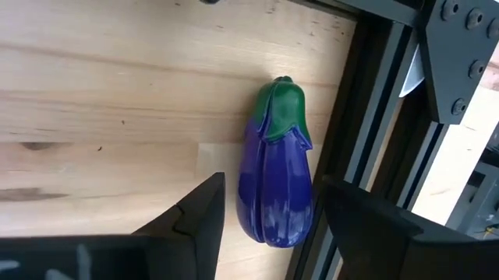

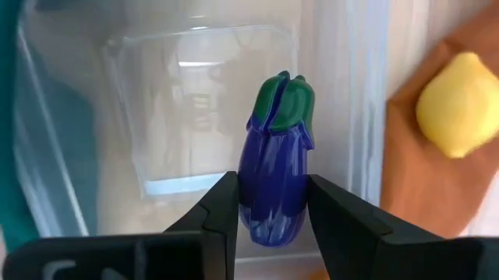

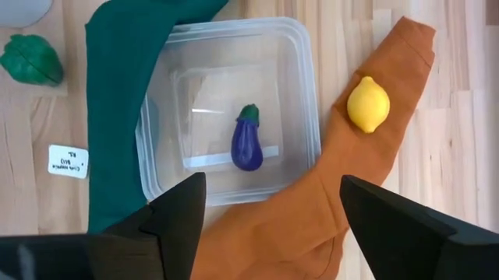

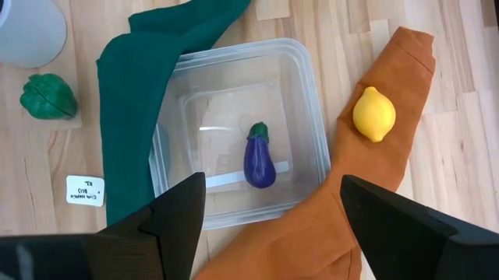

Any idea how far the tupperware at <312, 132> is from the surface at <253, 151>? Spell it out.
sixty-seven millimetres
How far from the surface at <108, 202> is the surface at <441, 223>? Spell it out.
three hundred six millimetres
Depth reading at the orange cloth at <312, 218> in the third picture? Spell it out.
two hundred forty-six millimetres
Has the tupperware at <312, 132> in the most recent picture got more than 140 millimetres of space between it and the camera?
yes
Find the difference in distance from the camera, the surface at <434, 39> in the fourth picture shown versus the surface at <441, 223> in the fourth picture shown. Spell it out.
two hundred forty-eight millimetres
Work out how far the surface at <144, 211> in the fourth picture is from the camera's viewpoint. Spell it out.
seventy-one millimetres
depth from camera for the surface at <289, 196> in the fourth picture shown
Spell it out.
three hundred four millimetres
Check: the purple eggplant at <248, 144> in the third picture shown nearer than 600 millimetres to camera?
yes
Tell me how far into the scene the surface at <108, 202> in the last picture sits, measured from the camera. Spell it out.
two hundred eighty-five millimetres
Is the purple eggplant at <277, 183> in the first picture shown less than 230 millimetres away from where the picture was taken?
yes
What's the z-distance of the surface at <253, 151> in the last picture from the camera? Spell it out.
two hundred seventy-nine millimetres
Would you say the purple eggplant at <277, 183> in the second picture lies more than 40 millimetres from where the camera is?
yes
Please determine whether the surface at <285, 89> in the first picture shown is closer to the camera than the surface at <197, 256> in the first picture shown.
no
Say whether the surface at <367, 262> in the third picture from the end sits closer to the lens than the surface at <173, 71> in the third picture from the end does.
yes
